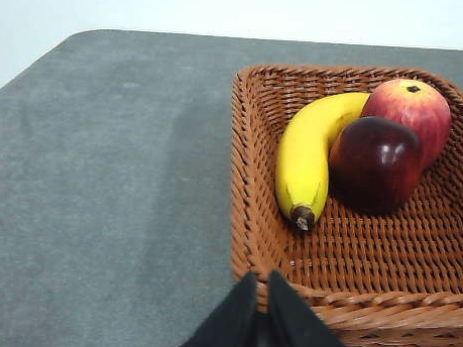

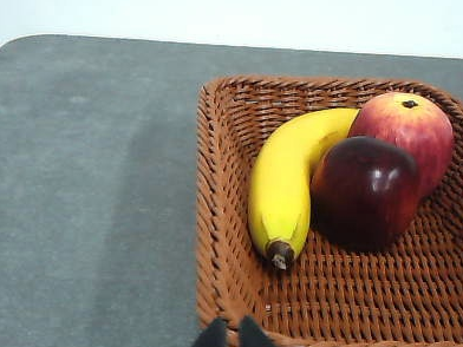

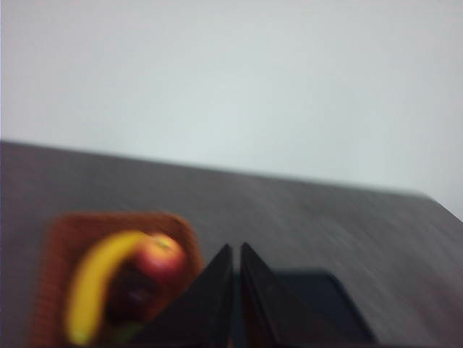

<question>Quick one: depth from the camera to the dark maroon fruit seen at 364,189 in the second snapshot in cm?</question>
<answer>29.8</answer>
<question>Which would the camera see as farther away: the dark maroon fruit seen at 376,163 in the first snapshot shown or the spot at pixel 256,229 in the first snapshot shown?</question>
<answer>dark maroon fruit seen at 376,163 in the first snapshot shown</answer>
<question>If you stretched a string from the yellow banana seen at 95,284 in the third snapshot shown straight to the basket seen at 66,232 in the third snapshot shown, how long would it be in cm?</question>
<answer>10.2</answer>
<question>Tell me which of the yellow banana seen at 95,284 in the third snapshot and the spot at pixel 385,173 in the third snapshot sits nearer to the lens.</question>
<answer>yellow banana seen at 95,284 in the third snapshot</answer>
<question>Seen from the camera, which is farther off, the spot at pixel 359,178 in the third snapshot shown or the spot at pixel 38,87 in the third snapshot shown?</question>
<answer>spot at pixel 359,178 in the third snapshot shown</answer>
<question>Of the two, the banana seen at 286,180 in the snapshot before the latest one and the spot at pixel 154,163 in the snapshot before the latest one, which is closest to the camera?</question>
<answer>banana seen at 286,180 in the snapshot before the latest one</answer>
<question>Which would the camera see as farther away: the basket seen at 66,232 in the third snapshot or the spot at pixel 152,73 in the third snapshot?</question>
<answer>spot at pixel 152,73 in the third snapshot</answer>
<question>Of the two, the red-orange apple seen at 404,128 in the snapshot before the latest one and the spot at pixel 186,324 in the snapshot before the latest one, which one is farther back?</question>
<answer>red-orange apple seen at 404,128 in the snapshot before the latest one</answer>
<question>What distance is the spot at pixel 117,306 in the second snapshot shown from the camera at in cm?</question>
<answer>29.0</answer>
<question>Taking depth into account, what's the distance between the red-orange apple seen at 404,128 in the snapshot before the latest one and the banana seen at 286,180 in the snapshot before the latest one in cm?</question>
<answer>8.5</answer>
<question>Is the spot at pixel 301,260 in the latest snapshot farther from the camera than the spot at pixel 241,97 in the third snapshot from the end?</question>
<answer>Yes.</answer>
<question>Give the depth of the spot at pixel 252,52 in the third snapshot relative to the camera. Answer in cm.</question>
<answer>71.5</answer>
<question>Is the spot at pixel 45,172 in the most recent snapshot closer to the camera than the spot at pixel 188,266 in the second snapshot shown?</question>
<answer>No.</answer>
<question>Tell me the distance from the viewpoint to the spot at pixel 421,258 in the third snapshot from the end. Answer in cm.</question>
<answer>28.3</answer>
